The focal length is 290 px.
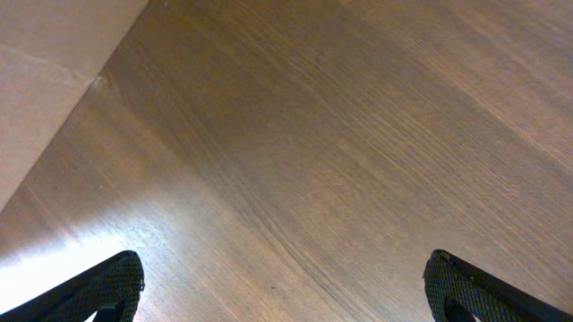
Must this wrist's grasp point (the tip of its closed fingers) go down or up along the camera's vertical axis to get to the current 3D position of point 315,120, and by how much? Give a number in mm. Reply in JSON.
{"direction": "up", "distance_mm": 83}

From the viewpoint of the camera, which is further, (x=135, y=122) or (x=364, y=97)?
(x=135, y=122)

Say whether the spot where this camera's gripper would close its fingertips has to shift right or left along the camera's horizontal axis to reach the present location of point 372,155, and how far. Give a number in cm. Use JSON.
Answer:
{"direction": "right", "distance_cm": 9.7}

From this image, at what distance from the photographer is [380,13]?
0.334 m

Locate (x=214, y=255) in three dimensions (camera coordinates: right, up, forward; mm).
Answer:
(-95, -120, 373)

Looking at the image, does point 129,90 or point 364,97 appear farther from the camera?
point 129,90

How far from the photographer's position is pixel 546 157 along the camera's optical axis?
0.973 feet

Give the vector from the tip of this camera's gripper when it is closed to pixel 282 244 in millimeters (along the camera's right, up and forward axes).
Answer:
(-6, -67, 259)

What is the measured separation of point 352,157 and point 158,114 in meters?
0.263

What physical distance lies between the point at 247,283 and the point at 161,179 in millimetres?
179

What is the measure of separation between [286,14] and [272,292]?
1.126ft

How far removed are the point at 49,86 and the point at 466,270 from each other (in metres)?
0.488

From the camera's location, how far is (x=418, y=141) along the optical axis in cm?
32.3

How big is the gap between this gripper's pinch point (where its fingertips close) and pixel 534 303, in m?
0.063

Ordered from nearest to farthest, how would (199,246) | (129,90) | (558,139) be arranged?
(558,139)
(199,246)
(129,90)

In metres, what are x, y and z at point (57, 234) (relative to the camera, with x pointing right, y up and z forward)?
(-0.343, -0.108, 0.427)

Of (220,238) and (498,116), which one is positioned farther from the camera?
(220,238)

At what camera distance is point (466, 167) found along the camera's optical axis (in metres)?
0.312

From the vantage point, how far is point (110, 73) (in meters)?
0.412

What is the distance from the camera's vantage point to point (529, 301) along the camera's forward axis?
6.2 centimetres

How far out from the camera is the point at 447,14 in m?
0.319

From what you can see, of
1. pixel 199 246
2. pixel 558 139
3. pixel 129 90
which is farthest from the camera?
pixel 129 90

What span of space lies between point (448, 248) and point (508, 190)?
87 mm

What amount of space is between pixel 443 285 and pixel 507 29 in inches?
13.35

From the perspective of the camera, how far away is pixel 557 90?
295 millimetres

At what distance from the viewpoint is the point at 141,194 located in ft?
1.303

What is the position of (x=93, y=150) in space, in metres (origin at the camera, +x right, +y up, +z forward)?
(-0.281, 0.016, 0.416)
